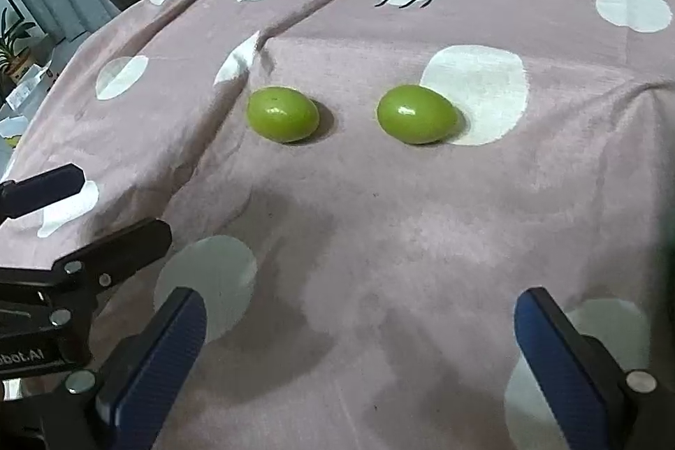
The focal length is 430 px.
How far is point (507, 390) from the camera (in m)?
0.155
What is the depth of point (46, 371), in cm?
9.3
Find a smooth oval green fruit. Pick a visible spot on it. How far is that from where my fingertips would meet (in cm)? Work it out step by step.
Where the fingertips would meet: pixel (368, 296), depth ~ 12.9 cm
Smooth oval green fruit: pixel (415, 116), depth ~ 23.3 cm
Ahead = object depth - fingertip depth = 23.3 - 12.9 = 10.4 cm
Right of the fingertips ~ 2.6 cm
Down from the fingertips ~ -7.0 cm
Distance = sqrt(ahead**2 + right**2 + down**2) = sqrt(10.4**2 + 2.6**2 + (-7.0)**2) = 12.8 cm
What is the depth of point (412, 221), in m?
0.220
